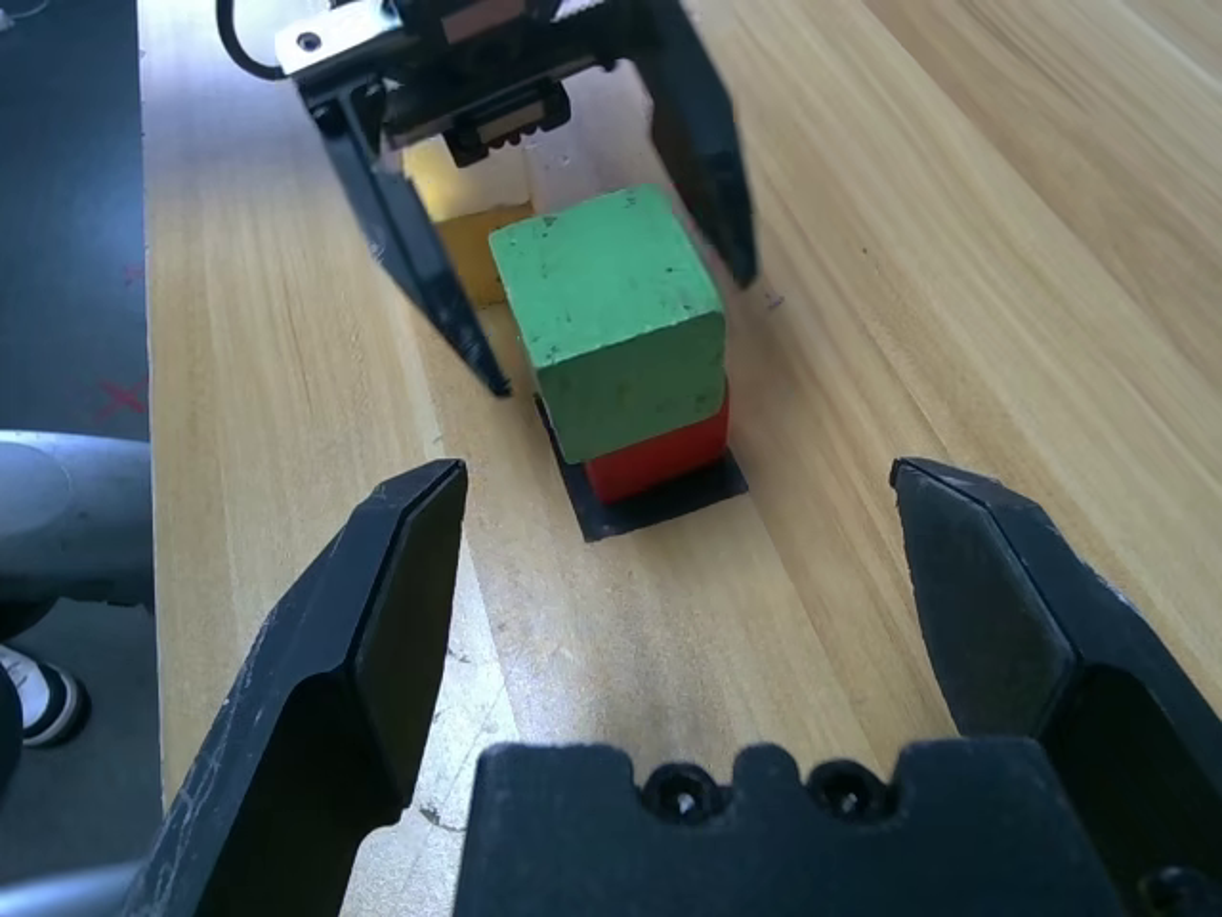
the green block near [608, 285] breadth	3.9 centimeters
